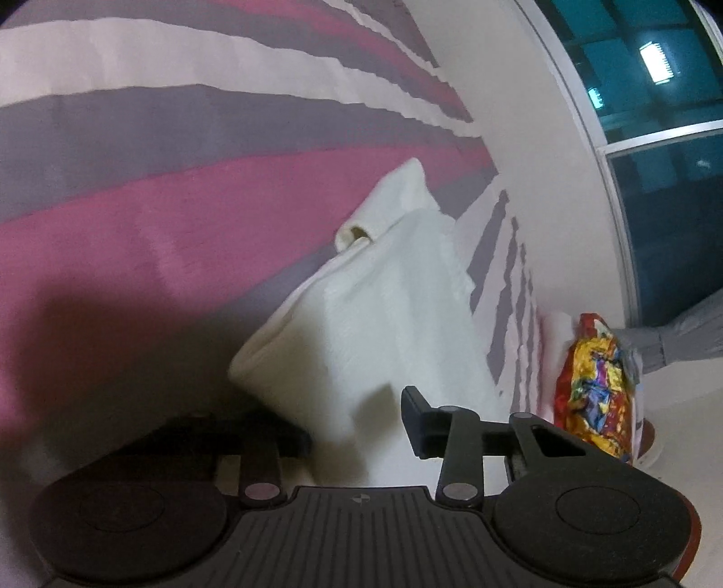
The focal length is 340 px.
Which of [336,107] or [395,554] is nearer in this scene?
[395,554]

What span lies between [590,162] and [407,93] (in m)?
0.946

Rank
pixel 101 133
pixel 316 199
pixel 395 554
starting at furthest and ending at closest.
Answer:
pixel 316 199 → pixel 101 133 → pixel 395 554

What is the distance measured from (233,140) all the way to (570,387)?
0.852 m

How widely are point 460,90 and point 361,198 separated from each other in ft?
3.615

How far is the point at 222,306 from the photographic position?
10.2 cm

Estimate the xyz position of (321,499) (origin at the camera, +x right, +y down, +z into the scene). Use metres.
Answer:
(-0.008, 0.036, 0.059)

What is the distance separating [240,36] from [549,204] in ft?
3.910

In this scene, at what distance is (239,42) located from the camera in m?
0.129

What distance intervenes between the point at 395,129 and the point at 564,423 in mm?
735

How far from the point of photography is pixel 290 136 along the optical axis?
0.494 feet

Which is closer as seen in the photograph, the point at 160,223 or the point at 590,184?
the point at 160,223

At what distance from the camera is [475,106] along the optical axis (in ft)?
3.198

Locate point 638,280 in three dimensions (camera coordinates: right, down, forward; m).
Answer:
(1.169, -0.145, 1.073)

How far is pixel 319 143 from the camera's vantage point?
6.76 inches

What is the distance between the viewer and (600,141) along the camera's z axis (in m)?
0.883

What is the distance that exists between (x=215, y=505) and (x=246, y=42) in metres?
0.207

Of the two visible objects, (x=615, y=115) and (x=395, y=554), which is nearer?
(x=395, y=554)

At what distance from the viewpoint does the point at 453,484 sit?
0.208 ft

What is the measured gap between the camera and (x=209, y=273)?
9.9cm

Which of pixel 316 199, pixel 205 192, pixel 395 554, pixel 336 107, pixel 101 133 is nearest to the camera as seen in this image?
pixel 395 554

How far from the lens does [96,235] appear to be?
0.220ft

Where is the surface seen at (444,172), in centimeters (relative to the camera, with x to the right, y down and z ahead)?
(10.7, -18.4, 40.3)
